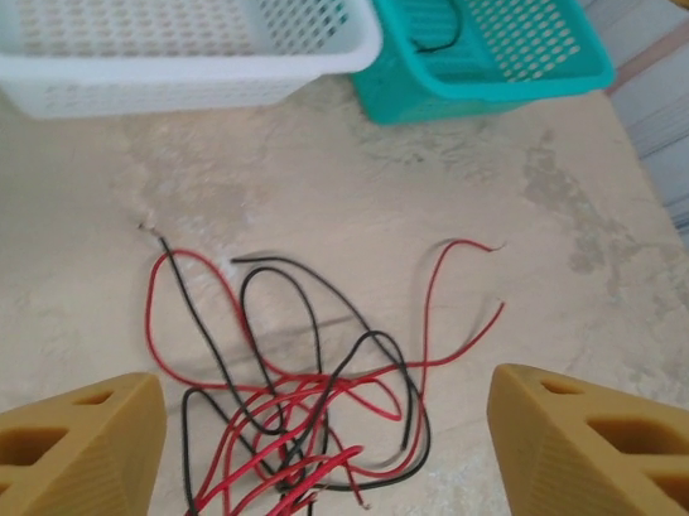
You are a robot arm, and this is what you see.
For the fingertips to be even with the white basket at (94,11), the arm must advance 328 millimeters.
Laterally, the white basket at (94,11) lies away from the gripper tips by 173 millimeters left.
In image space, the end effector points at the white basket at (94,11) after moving up.
